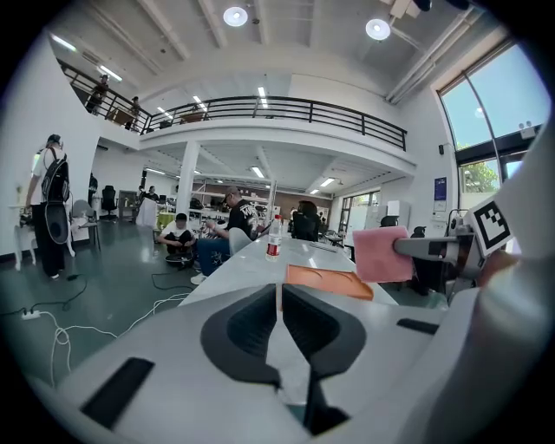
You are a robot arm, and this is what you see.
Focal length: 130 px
**distance camera the cloth located at 381,254
In m, please.**
0.20

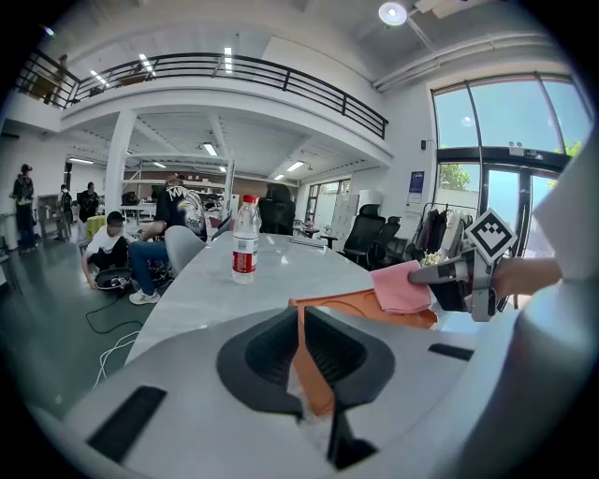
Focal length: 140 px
**distance camera the point at 395,159
In m, please.**
2.65

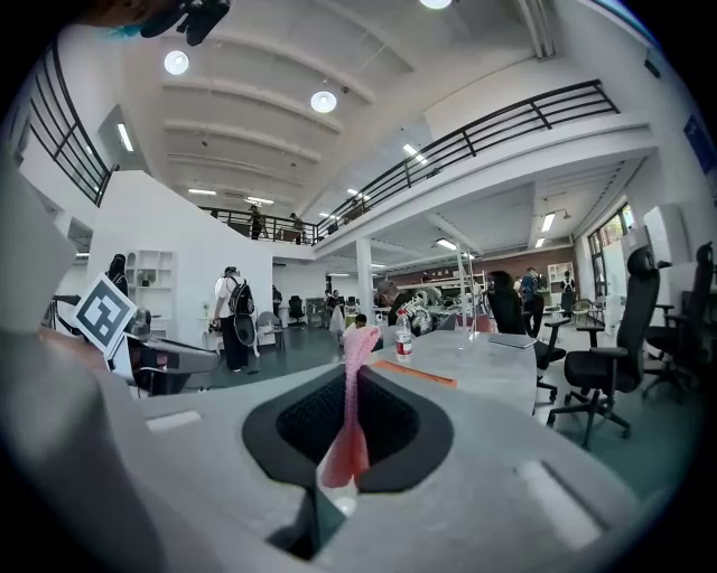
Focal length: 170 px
**distance camera the point at 196,275
In m, please.**
2.40

